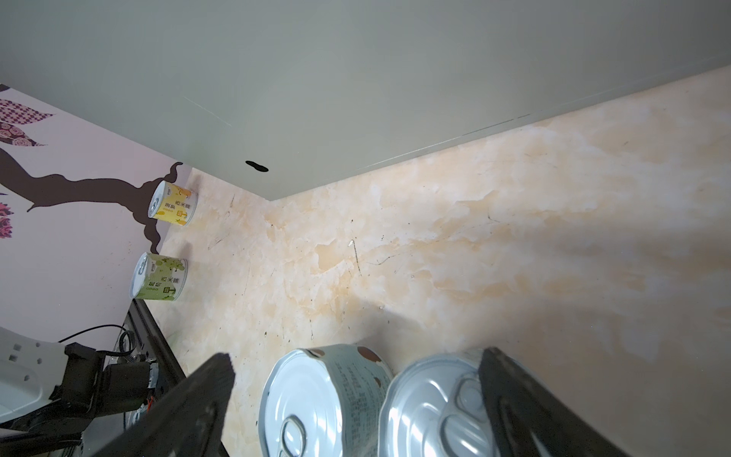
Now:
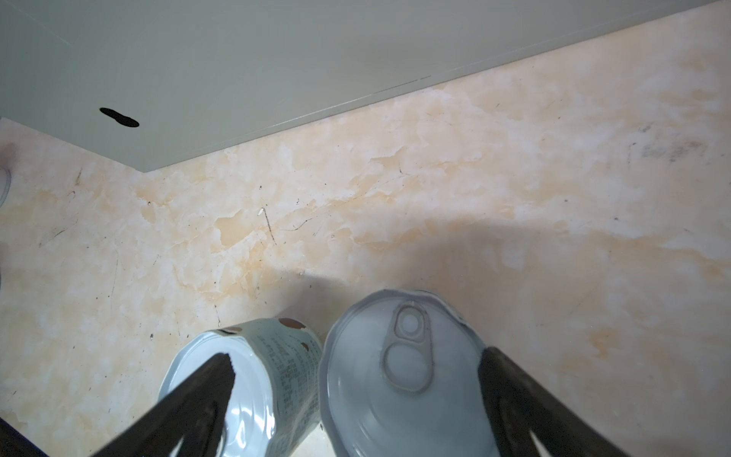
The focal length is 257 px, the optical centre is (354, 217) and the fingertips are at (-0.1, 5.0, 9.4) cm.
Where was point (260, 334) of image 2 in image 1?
[339, 361]
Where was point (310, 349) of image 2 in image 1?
[382, 386]
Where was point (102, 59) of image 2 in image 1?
[249, 130]
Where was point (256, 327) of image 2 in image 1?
[336, 354]
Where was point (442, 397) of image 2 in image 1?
out of view
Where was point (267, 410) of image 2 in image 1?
[337, 434]
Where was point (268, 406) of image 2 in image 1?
[338, 431]
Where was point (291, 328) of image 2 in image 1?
[367, 359]
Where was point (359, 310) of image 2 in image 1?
[423, 368]
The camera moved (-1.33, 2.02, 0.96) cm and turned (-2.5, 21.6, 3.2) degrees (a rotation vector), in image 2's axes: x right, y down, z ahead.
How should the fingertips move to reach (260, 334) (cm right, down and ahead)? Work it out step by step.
Match in image 1: (339, 361)
Lens distortion: small
With the camera's turn undone = (339, 361) rotated by (2.5, -21.6, -3.2) degrees = (245, 362)
Parallax in y = 362 - 334 = 28 px
Pixels from centre = 362 - 217 = 145 px
Depth = (focal length * move down - pixels from centre * move ahead) / parallax = (257 * 2.02 - 145 * 0.96) / 28 = (519.14 - 139.2) / 28 = 379.94 / 28 = 13.6 cm
Right of the camera ~ -4.9 cm
Down from the camera ~ 5.8 cm
Offset = (right, down, depth) - fingertips = (-4.9, 5.8, 13.6) - (-0.1, 5.0, 9.4) = (-4.8, 0.8, 4.2) cm
Is that point where the fingertips would close? no
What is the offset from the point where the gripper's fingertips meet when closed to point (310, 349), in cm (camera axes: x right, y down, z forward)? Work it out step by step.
Match in image 1: (382, 386)
Lens distortion: small, but non-square pixels can throw off triangulation
Depth ~ 16.2 cm
Right of the camera ~ -2.8 cm
Down from the camera ~ 7.8 cm
Offset = (right, down, depth) - fingertips = (-2.8, 7.8, 16.2) - (-0.1, 5.0, 9.4) = (-2.7, 2.8, 6.8) cm
Is that point where the fingertips would close? no
